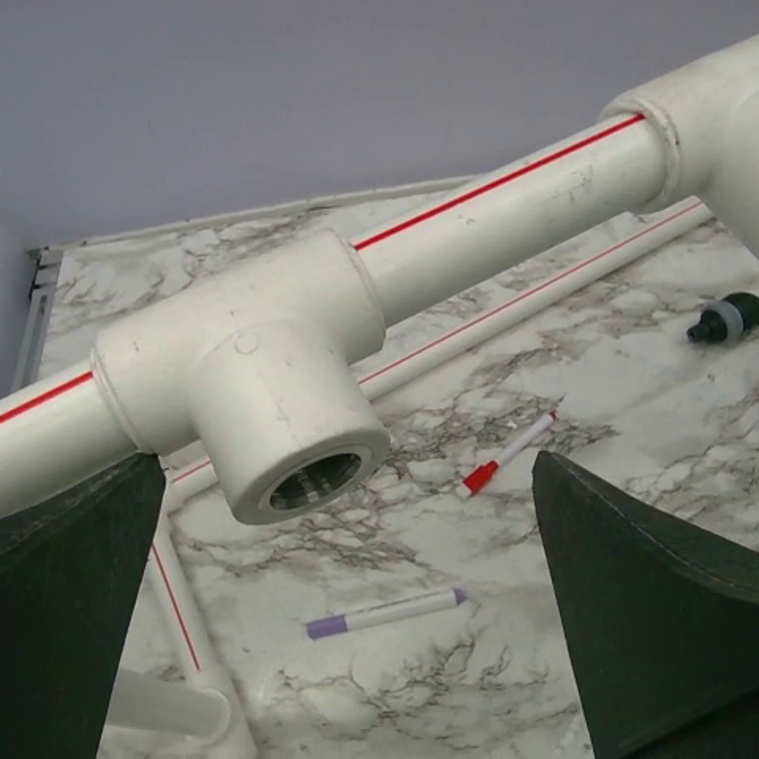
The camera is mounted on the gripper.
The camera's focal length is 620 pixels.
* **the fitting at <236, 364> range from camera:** 0.130 meters
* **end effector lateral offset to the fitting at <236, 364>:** left: 0.023 meters
